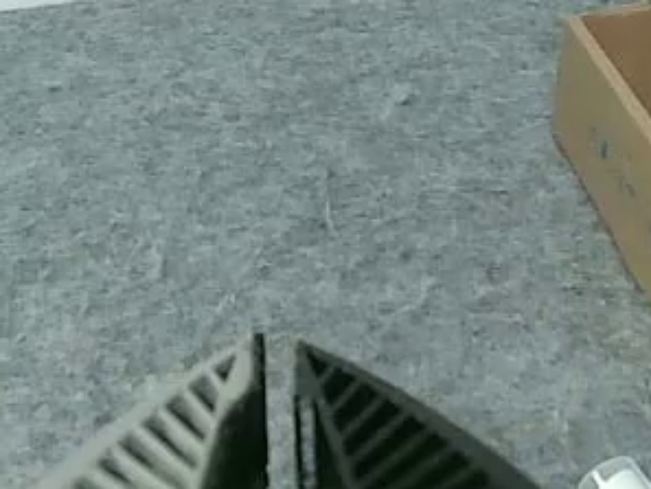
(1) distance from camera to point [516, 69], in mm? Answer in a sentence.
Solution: Relative to the camera, point [516, 69] sits at a depth of 416 mm.
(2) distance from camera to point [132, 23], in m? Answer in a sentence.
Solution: From where the picture was taken, point [132, 23] is about 0.454 m away.
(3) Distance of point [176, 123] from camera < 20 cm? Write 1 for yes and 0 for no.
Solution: 0
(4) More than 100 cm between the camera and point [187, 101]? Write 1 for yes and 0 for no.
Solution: 0
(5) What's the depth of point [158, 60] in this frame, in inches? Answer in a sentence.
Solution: In camera coordinates, point [158, 60] has a depth of 17.0 in.
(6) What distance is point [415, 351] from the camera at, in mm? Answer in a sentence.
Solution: Seen from the camera, point [415, 351] lies at a depth of 308 mm.
